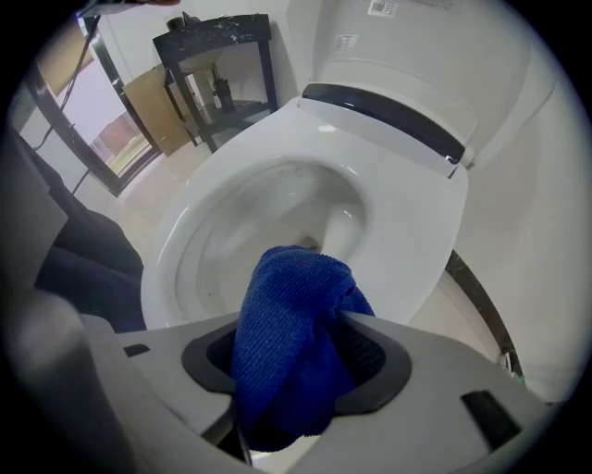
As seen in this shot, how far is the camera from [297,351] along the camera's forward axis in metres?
0.062

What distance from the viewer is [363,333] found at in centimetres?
6.4

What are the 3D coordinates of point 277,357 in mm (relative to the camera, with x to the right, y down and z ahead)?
(-10, 62, 58)

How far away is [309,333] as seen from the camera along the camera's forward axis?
67mm

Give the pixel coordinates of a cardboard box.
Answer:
(157, 110)

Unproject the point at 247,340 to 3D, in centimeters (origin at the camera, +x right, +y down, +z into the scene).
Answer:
(-2.6, 5.5, 6.2)

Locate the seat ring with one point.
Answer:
(411, 218)

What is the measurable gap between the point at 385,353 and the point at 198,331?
0.093 metres

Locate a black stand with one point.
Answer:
(217, 73)

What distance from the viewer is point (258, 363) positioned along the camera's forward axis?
0.178 ft

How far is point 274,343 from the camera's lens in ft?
0.201

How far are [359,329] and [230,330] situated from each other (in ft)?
0.237

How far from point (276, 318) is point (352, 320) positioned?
46 millimetres

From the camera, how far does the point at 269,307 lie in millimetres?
70

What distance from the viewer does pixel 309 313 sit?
70mm

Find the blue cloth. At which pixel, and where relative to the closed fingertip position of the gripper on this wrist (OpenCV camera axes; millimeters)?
(288, 324), offset (3, -7, -40)

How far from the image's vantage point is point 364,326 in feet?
0.219

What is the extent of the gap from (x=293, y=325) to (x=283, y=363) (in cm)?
2.1
